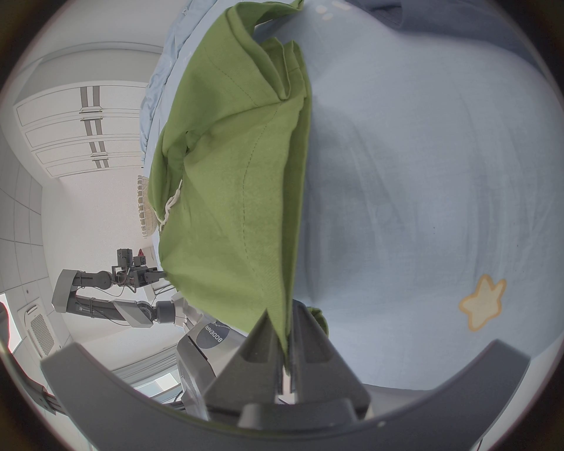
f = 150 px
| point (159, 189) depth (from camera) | 22.4 centimetres |
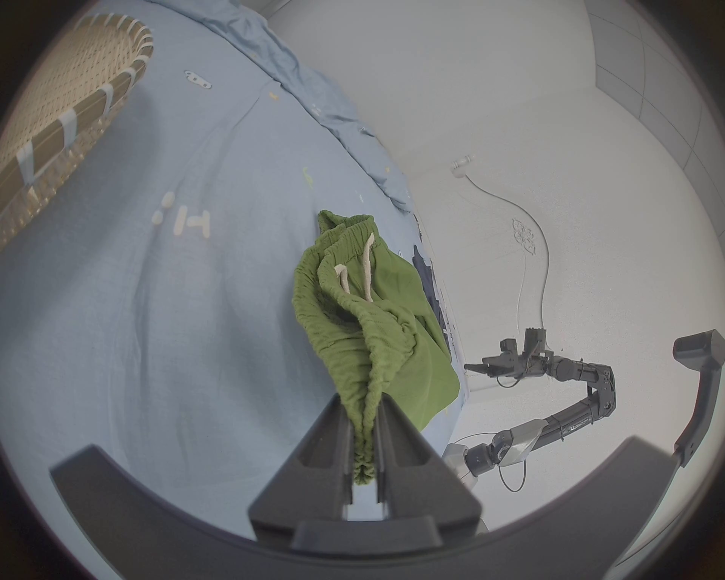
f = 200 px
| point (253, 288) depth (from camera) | 15.8 centimetres |
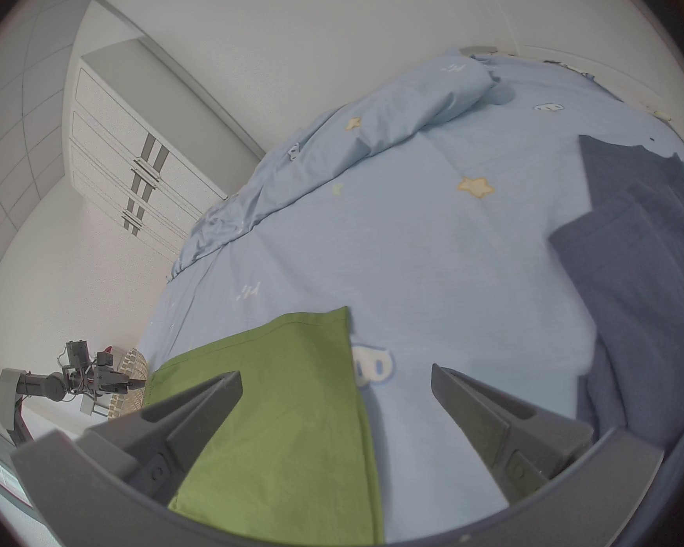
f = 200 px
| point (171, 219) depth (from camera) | 129.6 centimetres |
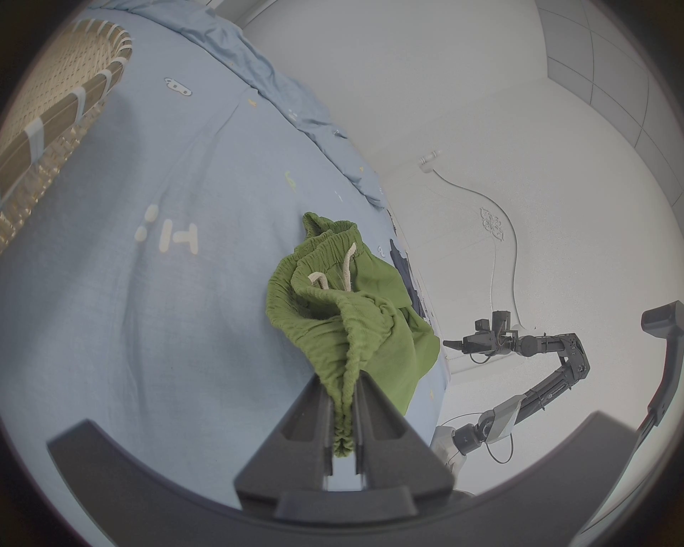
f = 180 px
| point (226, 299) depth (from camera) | 12.8 centimetres |
